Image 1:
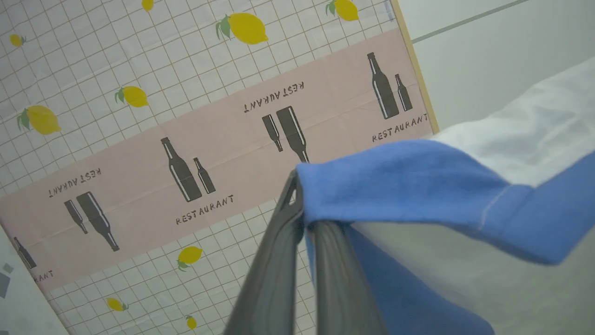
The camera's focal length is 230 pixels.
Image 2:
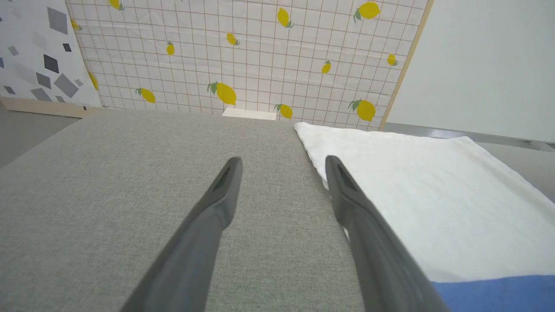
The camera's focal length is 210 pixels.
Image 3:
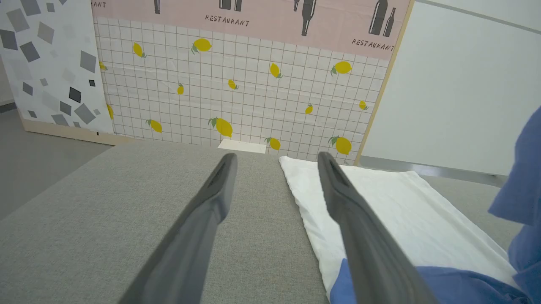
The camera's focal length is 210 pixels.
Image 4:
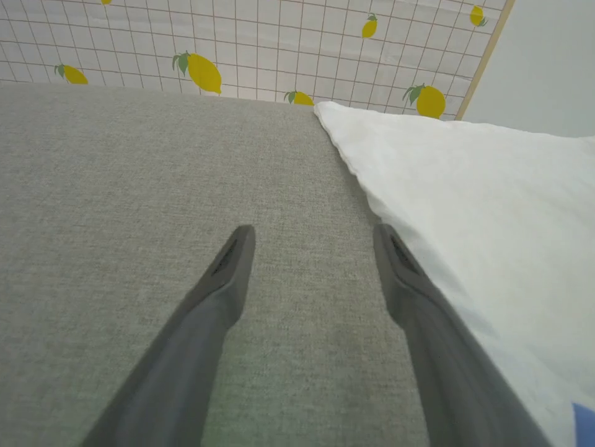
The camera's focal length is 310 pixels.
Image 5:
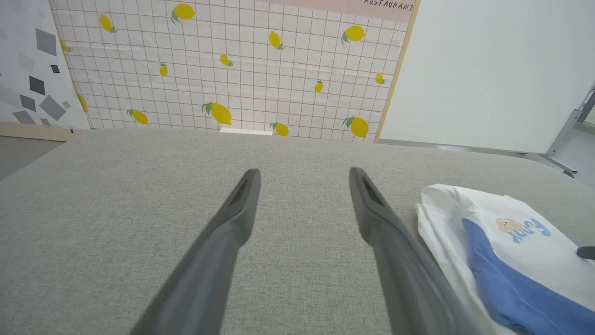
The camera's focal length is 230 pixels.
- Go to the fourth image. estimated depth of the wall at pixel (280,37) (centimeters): 69.1
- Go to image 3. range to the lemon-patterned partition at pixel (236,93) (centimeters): 94.0
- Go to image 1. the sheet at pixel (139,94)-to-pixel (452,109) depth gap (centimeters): 23.2
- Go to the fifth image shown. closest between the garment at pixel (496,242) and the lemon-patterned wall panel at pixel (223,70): garment
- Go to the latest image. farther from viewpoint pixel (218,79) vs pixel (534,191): pixel (218,79)
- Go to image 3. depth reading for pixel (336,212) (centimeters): 7.9
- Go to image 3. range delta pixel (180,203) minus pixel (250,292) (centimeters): 9.9
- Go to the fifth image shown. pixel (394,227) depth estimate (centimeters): 7.3
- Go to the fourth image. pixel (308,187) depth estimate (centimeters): 19.1
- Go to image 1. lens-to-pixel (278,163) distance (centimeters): 62.6
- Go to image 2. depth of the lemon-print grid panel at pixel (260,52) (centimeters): 79.0
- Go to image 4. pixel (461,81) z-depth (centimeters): 74.4
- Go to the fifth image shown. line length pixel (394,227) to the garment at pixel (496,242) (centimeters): 23.1
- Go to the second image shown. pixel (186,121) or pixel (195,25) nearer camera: pixel (186,121)
